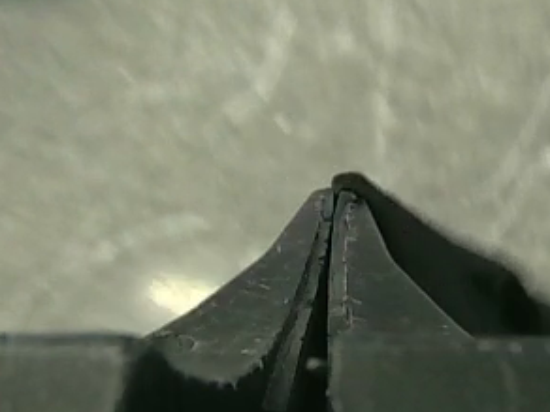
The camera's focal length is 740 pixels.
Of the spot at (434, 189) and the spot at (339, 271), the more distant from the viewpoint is the spot at (434, 189).
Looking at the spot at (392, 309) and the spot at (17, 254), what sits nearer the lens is the spot at (392, 309).
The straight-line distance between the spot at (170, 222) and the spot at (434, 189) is 230 millimeters.
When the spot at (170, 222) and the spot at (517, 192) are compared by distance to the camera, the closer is the spot at (517, 192).
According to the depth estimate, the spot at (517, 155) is 587 millimeters from the camera.
